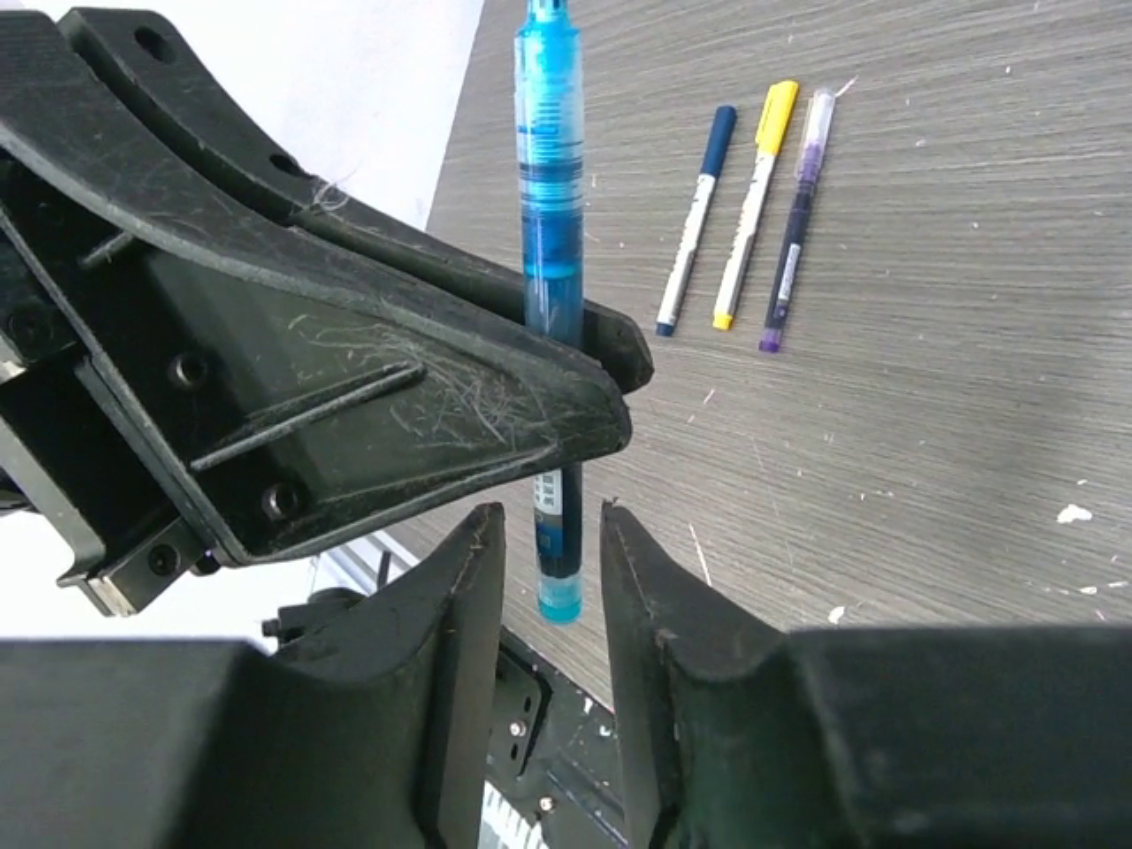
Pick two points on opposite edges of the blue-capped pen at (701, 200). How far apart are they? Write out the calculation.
Actual size ≈ 14.1 cm
Endpoints: (663, 335), (728, 106)
Size in pixels = √((728 − 663)² + (335 − 106)²) = 238 px
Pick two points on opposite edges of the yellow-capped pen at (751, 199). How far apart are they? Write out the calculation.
Actual size ≈ 14.1 cm
Endpoints: (715, 328), (786, 79)
Size in pixels = √((786 − 715)² + (328 − 79)²) = 259 px
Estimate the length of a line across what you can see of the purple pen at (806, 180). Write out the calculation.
Actual size ≈ 14.3 cm
Endpoints: (771, 350), (825, 89)
Size in pixels = √((825 − 771)² + (350 − 89)²) = 267 px
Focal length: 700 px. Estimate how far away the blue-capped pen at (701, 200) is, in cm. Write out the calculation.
Depth = focal length × actual size / size in pixels = 700 × 14.1 / 238 = 41.5 cm
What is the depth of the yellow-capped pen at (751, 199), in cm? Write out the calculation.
Depth = focal length × actual size / size in pixels = 700 × 14.1 / 259 = 38.1 cm
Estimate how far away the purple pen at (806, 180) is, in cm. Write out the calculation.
Depth = focal length × actual size / size in pixels = 700 × 14.3 / 267 = 37.5 cm
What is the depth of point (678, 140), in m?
0.452
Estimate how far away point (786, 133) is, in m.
0.388
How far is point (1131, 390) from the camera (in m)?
0.256
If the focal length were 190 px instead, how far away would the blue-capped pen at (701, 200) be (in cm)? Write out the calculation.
Depth = focal length × actual size / size in pixels = 190 × 14.1 / 238 = 11.3 cm
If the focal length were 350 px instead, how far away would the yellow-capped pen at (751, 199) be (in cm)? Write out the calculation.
Depth = focal length × actual size / size in pixels = 350 × 14.1 / 259 = 19.1 cm
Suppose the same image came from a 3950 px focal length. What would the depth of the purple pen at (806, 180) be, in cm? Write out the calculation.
Depth = focal length × actual size / size in pixels = 3950 × 14.3 / 267 = 211.6 cm
